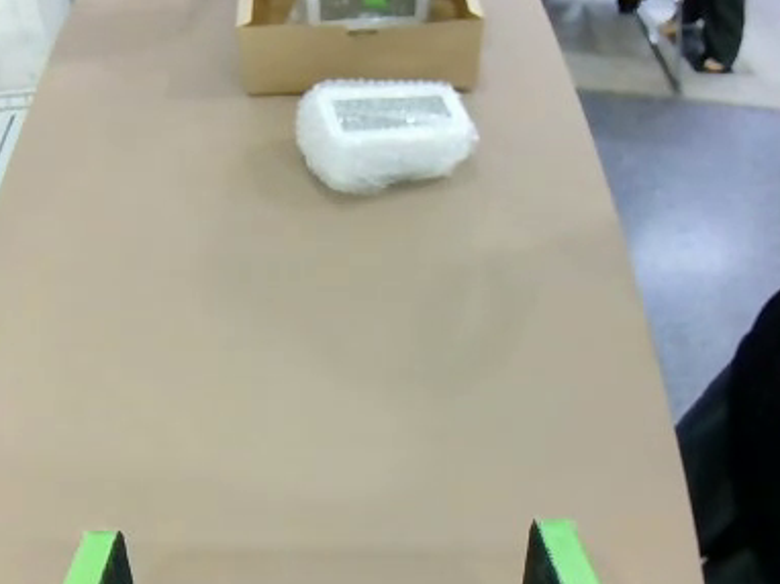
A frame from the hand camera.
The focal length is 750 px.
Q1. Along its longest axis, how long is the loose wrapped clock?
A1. about 0.160 m

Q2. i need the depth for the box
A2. about 0.701 m

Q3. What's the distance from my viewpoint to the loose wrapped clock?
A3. about 0.620 m

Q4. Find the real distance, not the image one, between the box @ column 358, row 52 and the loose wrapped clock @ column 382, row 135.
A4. about 0.137 m

